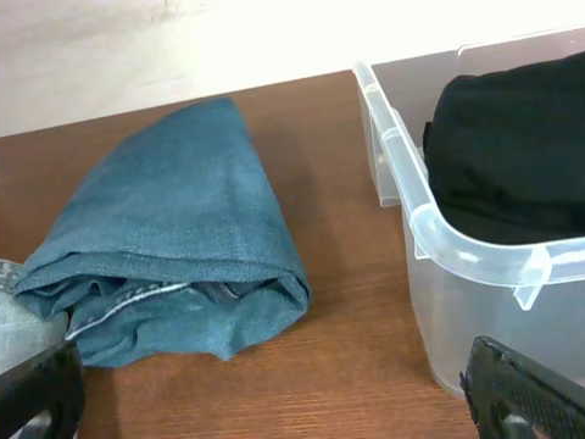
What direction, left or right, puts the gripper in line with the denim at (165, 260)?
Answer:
left
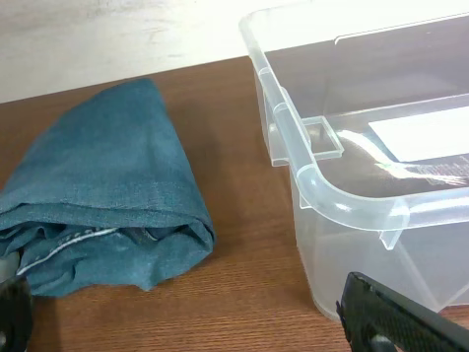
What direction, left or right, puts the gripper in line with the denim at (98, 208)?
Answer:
left
